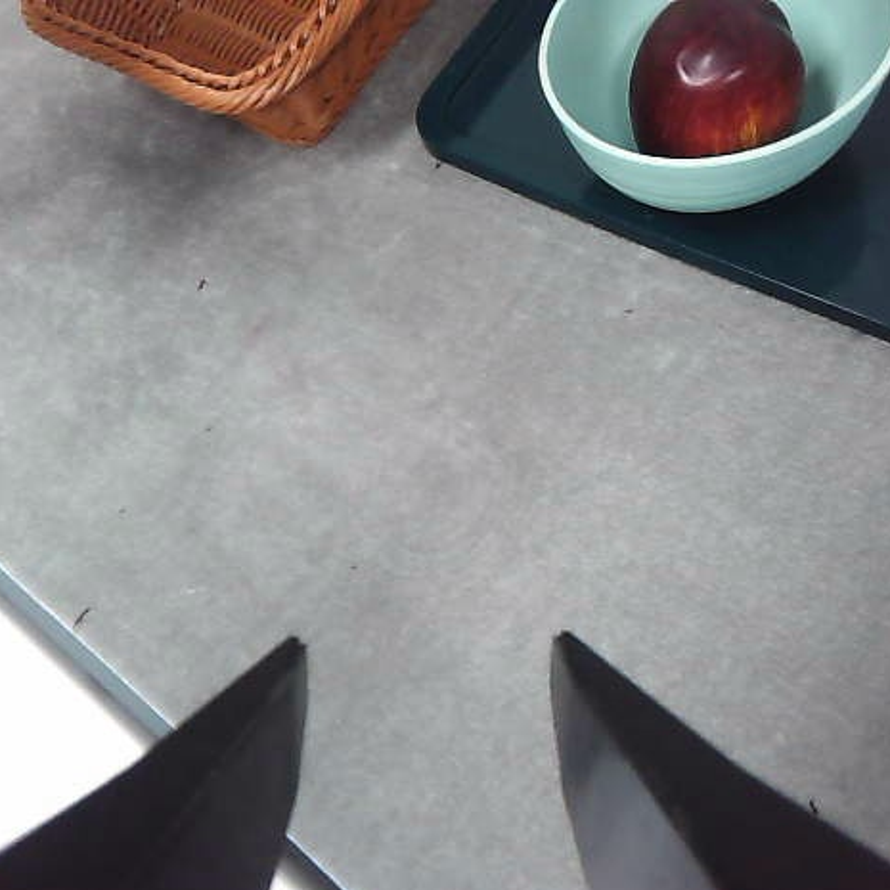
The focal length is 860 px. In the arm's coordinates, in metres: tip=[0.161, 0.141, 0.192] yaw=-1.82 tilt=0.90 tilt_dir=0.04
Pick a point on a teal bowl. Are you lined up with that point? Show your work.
Teal bowl: pixel (850, 39)
Where the gripper would land if it went straight down: (612, 794)
Gap right in the picture: about 0.113 m
Gap up in the picture: about 0.244 m
Picture right, in the arm's axes = (cos(yaw), sin(yaw)) = (cos(-1.82), sin(-1.82)) = (-0.247, -0.969)
Picture up, in the arm's axes = (-sin(yaw), cos(yaw)) = (0.969, -0.247)
Move = gap right * picture right + gap up * picture up = 0.113 * (-0.247, -0.969) + 0.244 * (0.969, -0.247) = (0.209, -0.170) m
Target = tip + move = (0.161, 0.141) + (0.209, -0.170) = (0.370, -0.029) m
Length of the move = sqrt(0.209^2 + (-0.170)^2) = 0.269 m
Lined up (within 0.02 m)? 0.269 >= 0.02, so no
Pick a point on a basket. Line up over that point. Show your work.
Basket: pixel (284, 66)
Where the gripper would land if it went straight down: (612, 794)
Gap right in the picture: about -0.095 m
Gap up in the picture: about 0.272 m
Picture right, in the arm's axes = (cos(yaw), sin(yaw)) = (cos(-1.82), sin(-1.82)) = (-0.247, -0.969)
Picture up, in the arm's axes = (-sin(yaw), cos(yaw)) = (0.969, -0.247)
Move = gap right * picture right + gap up * picture up = -0.095 * (-0.247, -0.969) + 0.272 * (0.969, -0.247) = (0.287, 0.025) m
Target = tip + move = (0.161, 0.141) + (0.287, 0.025) = (0.448, 0.166) m
Length of the move = sqrt(0.287^2 + 0.025^2) = 0.288 m
Lined up before the move (within 0.02 m)? 0.288 >= 0.02, so no
